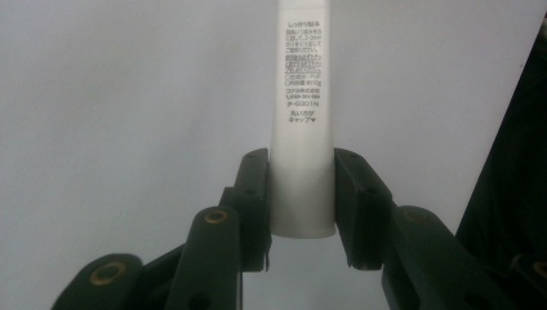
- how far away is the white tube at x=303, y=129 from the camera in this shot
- 9.4 cm
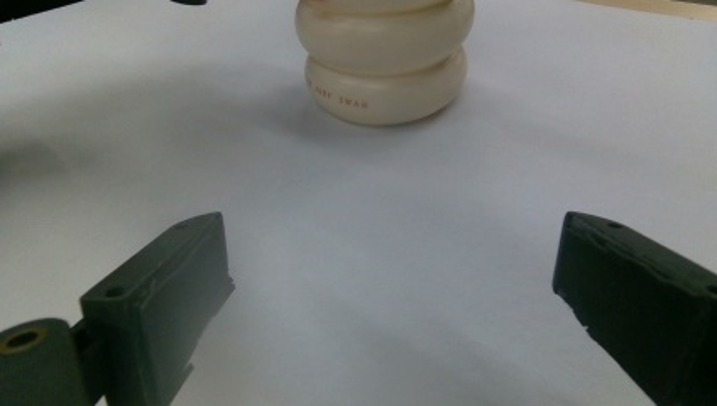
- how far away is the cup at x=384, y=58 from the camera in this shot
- 18.6 cm
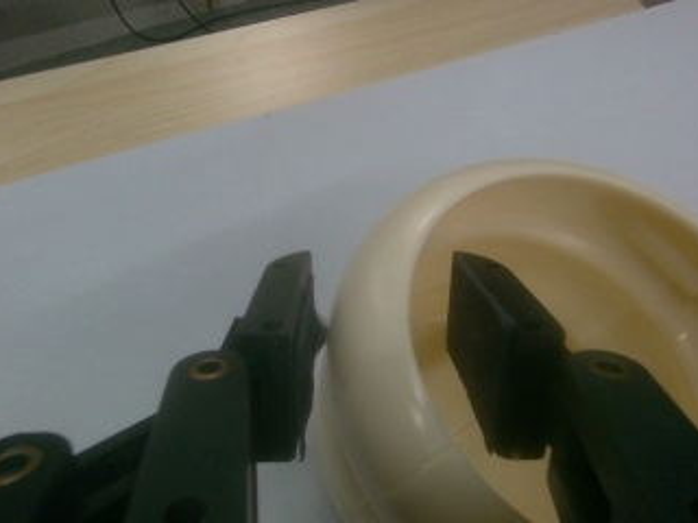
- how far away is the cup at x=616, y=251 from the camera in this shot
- 11.4 cm
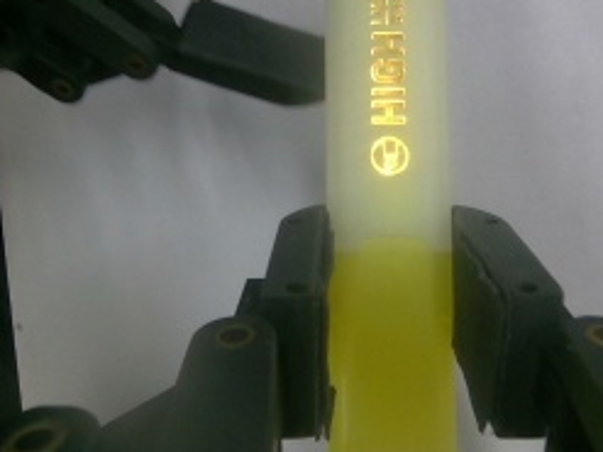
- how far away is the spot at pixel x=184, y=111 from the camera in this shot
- 19.0 cm
